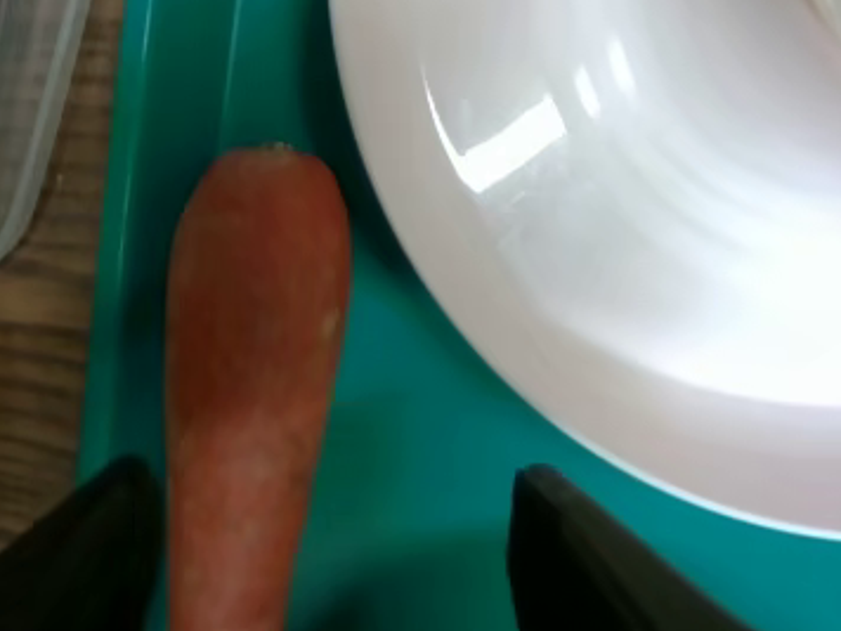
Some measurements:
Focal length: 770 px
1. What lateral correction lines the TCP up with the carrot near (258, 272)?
My estimate is 1 cm to the left.
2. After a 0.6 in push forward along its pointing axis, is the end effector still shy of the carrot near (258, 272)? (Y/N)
Y
